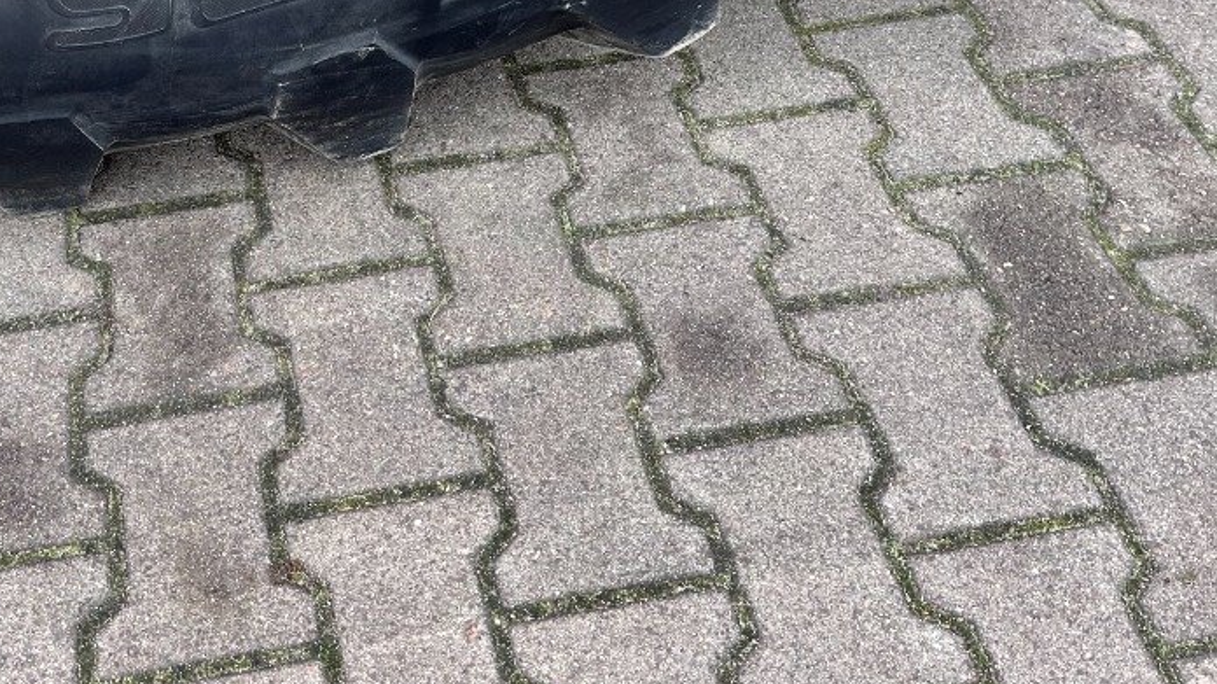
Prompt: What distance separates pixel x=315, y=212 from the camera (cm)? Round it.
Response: 187 cm

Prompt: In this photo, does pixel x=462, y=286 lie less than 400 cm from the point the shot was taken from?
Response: yes

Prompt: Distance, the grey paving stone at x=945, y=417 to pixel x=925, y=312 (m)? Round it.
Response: 0.09 m

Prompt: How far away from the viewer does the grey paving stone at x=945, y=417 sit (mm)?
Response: 1669 mm

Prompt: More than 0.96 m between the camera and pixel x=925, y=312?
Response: yes

